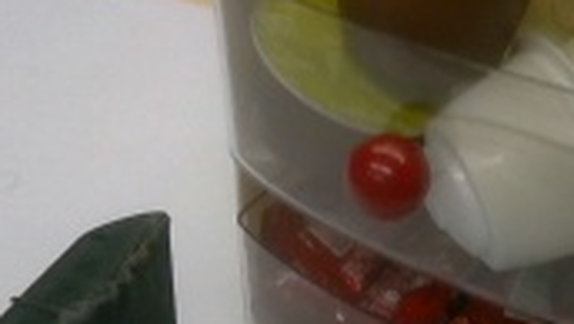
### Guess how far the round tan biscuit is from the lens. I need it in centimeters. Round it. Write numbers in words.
no round tan biscuit visible

### Depth to the red knob, please. I need it in centimeters. Round it. Write numbers in words.
fourteen centimetres

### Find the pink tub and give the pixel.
not in frame

